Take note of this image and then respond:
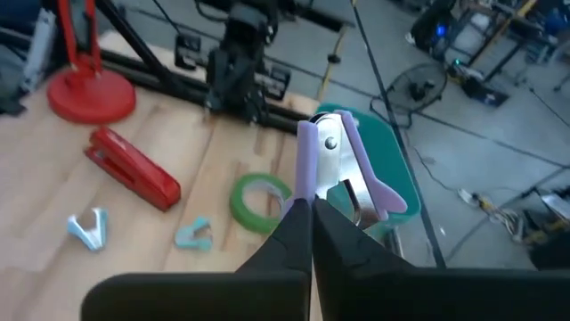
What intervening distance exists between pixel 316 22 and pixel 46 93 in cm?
83.7

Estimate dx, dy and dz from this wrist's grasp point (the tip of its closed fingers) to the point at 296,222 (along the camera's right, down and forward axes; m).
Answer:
(-0.007, -0.001, -0.026)

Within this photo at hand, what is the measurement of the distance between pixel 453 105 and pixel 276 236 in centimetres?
413.1

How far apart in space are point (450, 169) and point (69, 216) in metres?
2.755

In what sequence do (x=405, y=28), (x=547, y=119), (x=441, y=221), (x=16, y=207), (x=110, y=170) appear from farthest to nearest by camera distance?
(x=405, y=28), (x=547, y=119), (x=441, y=221), (x=110, y=170), (x=16, y=207)

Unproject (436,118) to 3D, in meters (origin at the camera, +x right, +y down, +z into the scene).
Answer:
(1.695, -0.482, 3.144)

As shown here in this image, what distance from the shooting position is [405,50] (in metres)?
4.364

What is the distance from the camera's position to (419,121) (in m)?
2.944

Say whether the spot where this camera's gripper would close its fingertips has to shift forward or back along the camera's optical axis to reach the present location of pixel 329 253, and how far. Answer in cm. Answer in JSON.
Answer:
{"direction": "back", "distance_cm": 3.4}

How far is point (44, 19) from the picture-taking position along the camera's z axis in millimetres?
535

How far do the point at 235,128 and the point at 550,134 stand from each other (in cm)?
504.0

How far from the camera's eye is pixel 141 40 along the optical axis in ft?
1.889

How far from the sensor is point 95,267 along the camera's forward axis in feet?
1.247

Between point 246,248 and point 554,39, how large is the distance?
635.1cm

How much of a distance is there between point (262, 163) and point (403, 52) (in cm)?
441.4

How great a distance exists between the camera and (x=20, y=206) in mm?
399

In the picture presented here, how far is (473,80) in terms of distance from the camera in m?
3.899

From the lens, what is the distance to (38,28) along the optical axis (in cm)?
53.2

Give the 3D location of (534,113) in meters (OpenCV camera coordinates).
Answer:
(3.810, -0.730, 4.301)

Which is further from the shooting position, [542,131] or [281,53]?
[542,131]

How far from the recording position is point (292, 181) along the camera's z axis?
0.604 m

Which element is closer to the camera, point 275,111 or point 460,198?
point 275,111

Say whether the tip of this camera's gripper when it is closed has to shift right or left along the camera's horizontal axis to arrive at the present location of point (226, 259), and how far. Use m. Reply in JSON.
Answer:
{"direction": "left", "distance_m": 0.097}

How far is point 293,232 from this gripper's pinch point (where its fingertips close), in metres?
0.034

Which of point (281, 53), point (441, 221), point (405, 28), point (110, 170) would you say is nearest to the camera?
point (110, 170)

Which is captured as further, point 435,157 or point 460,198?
point 435,157

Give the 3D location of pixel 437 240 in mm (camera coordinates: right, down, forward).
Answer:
(1015, 510, 1869)
